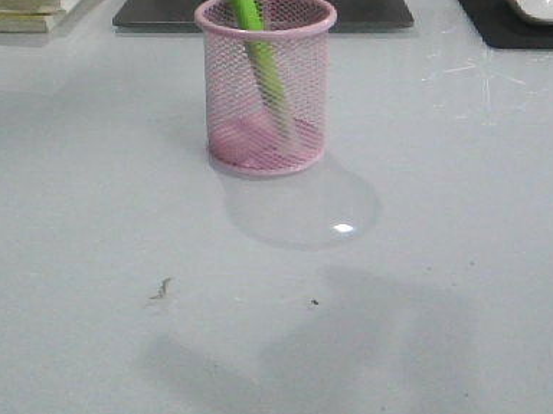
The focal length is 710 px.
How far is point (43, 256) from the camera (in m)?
0.384
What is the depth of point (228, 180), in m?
0.456
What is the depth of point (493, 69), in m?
0.624
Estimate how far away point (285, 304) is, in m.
0.349
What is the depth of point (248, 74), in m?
0.425
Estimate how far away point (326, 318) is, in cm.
34.0
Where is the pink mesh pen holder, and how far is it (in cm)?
(267, 52), 42.0 cm
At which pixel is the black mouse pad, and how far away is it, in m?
(496, 15), 0.756 m
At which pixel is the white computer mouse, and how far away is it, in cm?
(540, 5), 70.6 cm
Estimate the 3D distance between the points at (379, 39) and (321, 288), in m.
0.379
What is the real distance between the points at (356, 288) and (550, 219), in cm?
13.4
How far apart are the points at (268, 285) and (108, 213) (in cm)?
11.6
